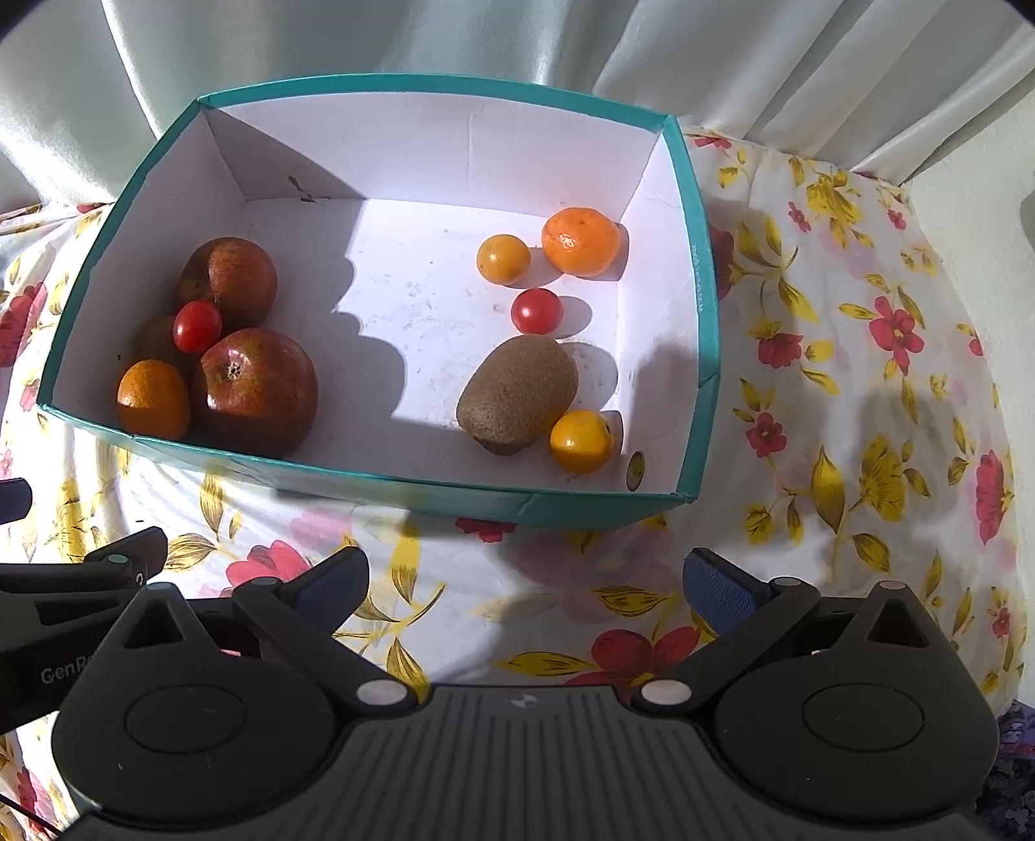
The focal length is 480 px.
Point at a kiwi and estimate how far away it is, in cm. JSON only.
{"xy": [526, 383], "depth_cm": 23.7}
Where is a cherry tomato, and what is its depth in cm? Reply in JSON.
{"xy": [537, 310], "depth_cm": 26.3}
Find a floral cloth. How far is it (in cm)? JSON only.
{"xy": [860, 453], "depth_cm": 28.6}
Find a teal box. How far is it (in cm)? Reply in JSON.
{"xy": [372, 188], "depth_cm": 28.6}
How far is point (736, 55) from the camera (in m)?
0.26
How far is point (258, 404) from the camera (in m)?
0.20
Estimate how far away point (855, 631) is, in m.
0.06
